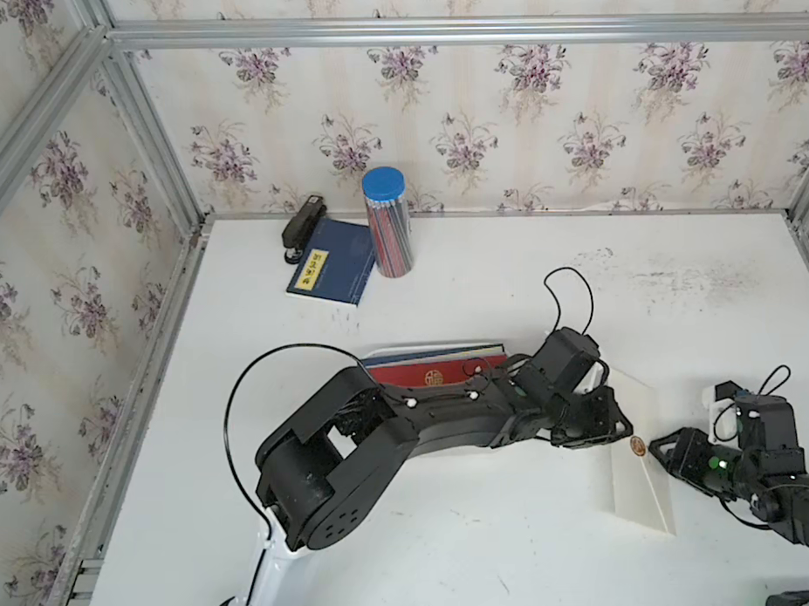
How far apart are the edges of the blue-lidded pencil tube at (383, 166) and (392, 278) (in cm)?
20.8
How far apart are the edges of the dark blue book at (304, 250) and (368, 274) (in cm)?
13.1
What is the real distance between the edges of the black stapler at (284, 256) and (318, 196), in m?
0.145
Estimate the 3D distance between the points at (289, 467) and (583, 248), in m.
0.772
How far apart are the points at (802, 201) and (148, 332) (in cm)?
123.5
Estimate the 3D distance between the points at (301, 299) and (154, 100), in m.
0.411
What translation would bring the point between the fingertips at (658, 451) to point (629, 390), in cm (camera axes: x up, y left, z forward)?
7.6, 2.6, 6.5
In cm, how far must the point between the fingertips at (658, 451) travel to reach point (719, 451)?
12.4
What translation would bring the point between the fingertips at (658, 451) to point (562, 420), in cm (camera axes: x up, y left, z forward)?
7.4, 15.6, -13.3
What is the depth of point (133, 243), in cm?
108.7
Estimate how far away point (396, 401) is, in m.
0.553
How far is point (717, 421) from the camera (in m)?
0.813
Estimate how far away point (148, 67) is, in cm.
102.4
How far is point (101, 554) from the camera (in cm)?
85.2
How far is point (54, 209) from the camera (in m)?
0.879
